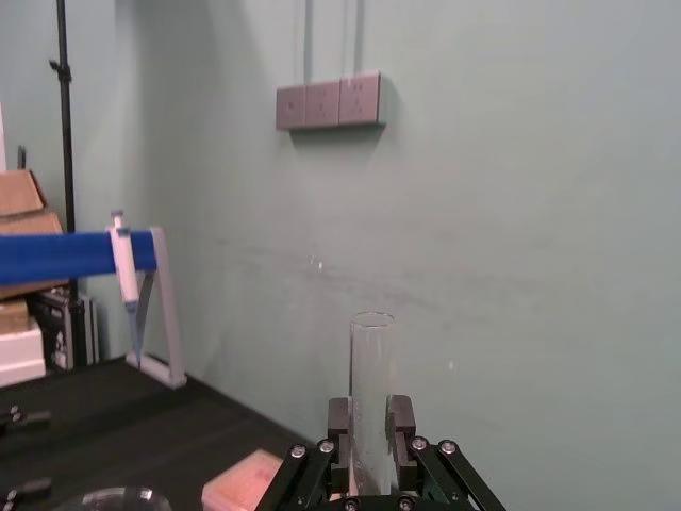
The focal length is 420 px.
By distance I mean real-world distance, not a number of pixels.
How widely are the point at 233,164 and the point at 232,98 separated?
0.164m

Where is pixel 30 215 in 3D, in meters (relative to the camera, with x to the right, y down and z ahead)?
(-1.187, -0.177, 1.567)

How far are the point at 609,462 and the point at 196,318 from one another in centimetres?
105.6

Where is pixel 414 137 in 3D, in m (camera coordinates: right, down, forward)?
(0.127, -0.227, 0.765)

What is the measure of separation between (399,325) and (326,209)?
0.957 feet

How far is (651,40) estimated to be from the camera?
549 mm

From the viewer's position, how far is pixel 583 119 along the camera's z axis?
602 mm

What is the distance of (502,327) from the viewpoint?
2.306 feet

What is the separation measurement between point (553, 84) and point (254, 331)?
2.787 feet

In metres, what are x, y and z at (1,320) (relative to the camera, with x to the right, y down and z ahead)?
(-1.231, 0.211, 1.490)

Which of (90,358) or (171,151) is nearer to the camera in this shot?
(171,151)

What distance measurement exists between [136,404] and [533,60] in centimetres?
82.5

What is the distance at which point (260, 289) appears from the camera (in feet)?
3.491

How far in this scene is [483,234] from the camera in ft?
2.318

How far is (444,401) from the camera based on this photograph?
2.568 feet

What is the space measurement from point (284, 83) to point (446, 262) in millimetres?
547

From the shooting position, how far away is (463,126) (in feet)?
2.323

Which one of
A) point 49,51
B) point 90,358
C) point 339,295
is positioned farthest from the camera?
point 49,51

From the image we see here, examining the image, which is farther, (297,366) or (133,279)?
(297,366)

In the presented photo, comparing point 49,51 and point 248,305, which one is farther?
point 49,51

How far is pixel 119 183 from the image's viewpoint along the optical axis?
145.3 centimetres

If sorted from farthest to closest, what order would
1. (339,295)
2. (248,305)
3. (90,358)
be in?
(90,358) → (248,305) → (339,295)

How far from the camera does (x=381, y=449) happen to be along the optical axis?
6.22 inches
